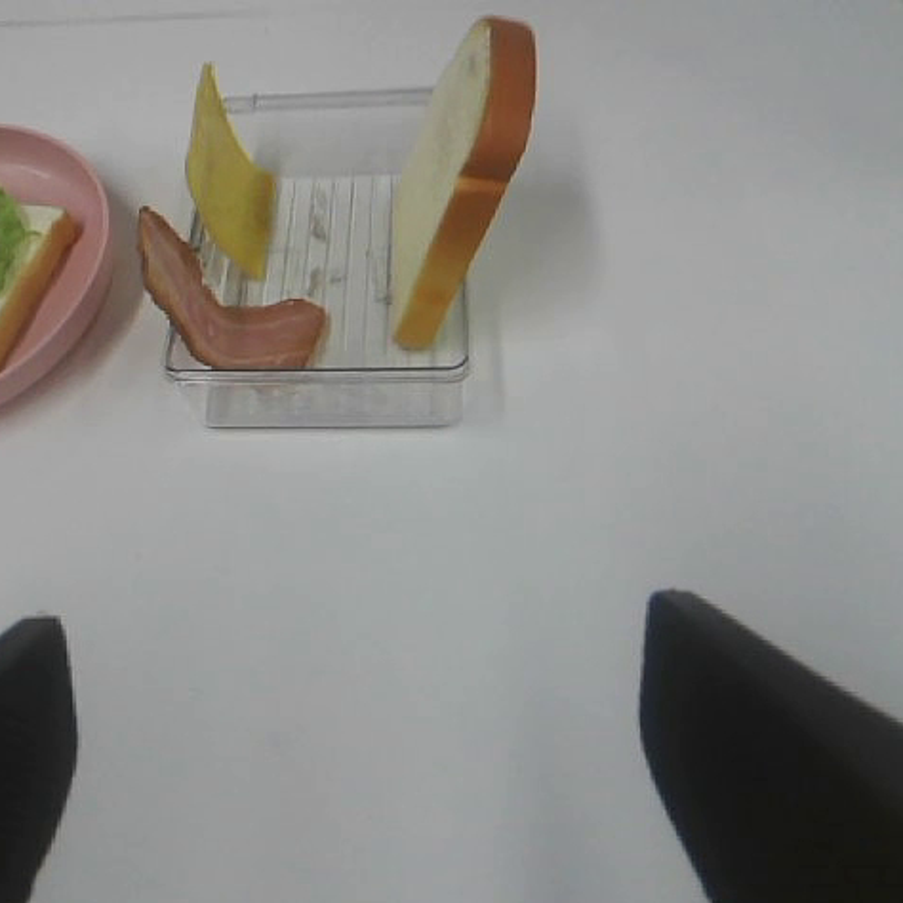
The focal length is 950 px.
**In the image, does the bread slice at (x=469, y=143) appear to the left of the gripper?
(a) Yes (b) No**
b

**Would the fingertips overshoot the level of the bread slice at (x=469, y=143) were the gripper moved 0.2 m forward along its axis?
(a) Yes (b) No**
b

